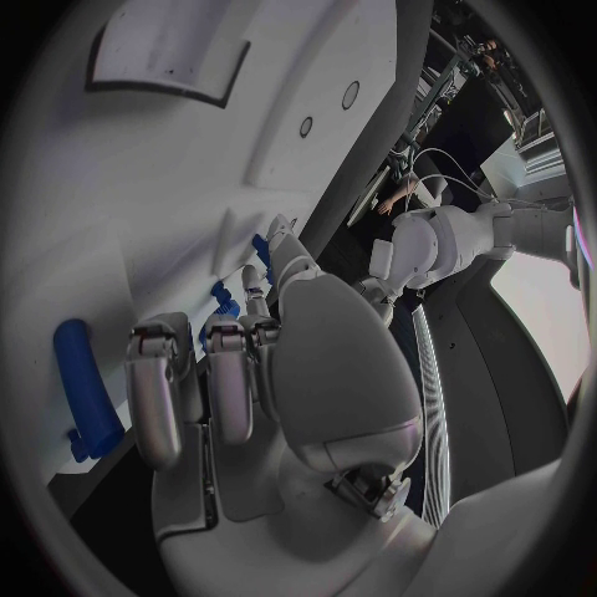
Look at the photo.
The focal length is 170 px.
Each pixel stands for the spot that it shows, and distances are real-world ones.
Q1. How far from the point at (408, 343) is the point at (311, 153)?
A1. 2.365 m

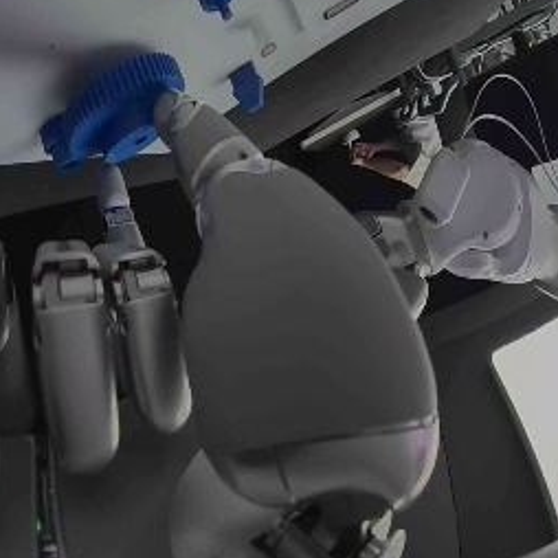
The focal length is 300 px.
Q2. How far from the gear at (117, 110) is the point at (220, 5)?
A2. 0.061 m

